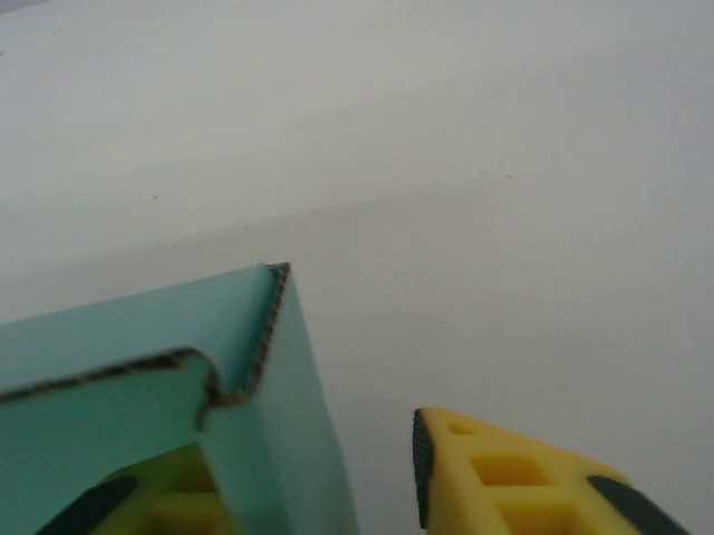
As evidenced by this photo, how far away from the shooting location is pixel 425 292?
15.1 cm

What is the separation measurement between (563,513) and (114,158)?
0.788 ft

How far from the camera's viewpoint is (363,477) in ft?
0.423

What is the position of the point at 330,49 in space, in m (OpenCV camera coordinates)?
(-0.015, -0.111, 0.222)

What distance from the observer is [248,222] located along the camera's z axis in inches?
7.19

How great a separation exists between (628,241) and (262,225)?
135 mm

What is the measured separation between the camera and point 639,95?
0.169 m

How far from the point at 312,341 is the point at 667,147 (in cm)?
14.5

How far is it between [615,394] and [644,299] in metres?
0.032

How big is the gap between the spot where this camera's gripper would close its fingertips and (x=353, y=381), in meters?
0.049

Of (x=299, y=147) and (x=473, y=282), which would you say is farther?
(x=299, y=147)

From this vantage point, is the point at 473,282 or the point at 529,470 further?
the point at 473,282

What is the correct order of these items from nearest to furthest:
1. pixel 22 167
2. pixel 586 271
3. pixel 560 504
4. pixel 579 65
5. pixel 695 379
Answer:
pixel 560 504, pixel 695 379, pixel 586 271, pixel 579 65, pixel 22 167

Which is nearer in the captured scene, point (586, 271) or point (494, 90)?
point (586, 271)

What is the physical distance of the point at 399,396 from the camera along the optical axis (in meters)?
0.137

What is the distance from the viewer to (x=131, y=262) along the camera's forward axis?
0.187 meters

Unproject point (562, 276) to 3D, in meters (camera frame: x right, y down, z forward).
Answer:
(0.067, 0.003, 0.143)

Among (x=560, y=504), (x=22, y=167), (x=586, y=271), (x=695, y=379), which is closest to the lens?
(x=560, y=504)

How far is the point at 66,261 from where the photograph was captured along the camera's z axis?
196 mm

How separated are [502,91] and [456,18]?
5.6cm

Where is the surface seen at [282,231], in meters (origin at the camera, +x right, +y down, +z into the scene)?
(-0.031, -0.014, 0.177)

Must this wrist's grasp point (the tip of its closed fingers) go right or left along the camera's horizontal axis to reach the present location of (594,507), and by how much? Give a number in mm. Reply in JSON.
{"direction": "right", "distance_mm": 29}

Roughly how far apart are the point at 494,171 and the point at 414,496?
4.62 inches

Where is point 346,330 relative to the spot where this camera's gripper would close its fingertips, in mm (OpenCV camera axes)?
(-6, -14, 57)

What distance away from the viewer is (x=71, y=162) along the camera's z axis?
0.227 meters

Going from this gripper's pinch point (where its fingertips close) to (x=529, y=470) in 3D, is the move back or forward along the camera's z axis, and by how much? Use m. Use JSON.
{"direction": "back", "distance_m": 0.024}

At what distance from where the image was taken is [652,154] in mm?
156
